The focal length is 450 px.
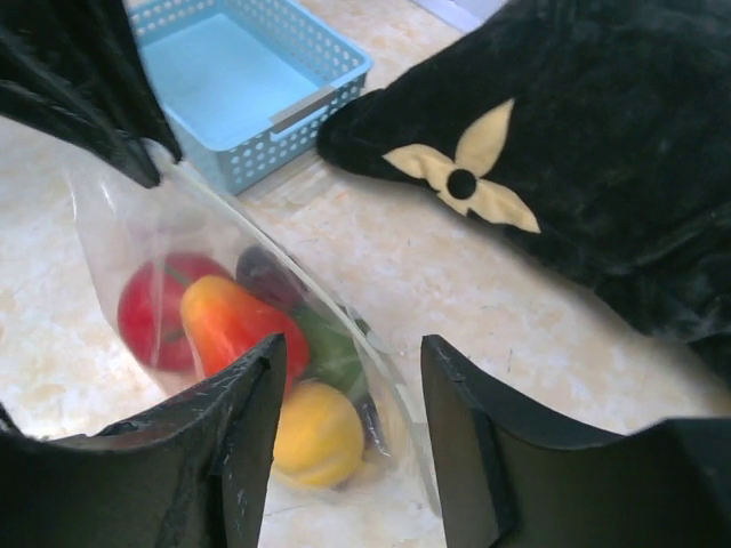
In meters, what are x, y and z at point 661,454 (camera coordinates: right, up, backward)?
(0.024, -0.014, -0.036)

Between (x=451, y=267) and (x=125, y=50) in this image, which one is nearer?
(x=125, y=50)

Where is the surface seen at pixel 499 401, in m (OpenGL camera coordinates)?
(0.025, -0.023, -0.084)

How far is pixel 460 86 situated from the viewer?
1.260 ft

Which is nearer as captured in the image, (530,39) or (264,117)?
(530,39)

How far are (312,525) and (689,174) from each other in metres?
0.383

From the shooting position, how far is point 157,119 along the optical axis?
17.2 centimetres

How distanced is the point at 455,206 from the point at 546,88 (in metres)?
0.132

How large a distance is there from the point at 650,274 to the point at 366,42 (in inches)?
18.62

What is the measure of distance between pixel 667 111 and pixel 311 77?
0.394 metres

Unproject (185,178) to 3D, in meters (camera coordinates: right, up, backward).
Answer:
(-0.077, 0.043, -0.191)

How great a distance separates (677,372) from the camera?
0.426 metres

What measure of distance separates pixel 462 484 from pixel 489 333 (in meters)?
0.349

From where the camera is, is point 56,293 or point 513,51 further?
point 56,293

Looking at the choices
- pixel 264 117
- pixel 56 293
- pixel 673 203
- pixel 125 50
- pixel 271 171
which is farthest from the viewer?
pixel 264 117

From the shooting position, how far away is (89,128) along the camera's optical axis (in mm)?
157

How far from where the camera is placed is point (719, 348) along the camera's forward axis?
1.196ft

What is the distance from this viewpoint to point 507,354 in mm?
417

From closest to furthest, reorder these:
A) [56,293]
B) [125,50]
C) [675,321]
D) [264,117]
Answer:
[125,50] < [675,321] < [56,293] < [264,117]

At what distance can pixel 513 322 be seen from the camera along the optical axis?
434 millimetres

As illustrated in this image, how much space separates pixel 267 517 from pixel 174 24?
589 millimetres

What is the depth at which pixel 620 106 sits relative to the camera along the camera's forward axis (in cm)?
33.8

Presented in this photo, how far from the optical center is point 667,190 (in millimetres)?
334
